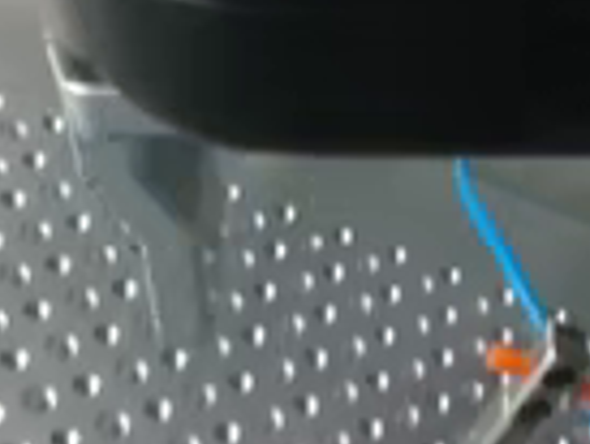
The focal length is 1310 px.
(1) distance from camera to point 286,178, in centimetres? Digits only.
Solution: 44.4
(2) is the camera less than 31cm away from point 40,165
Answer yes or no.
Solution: No
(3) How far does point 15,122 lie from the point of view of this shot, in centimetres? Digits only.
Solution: 41.8
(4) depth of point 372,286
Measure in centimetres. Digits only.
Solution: 41.8
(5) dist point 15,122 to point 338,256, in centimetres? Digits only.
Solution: 11.1
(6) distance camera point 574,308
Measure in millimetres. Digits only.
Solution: 447
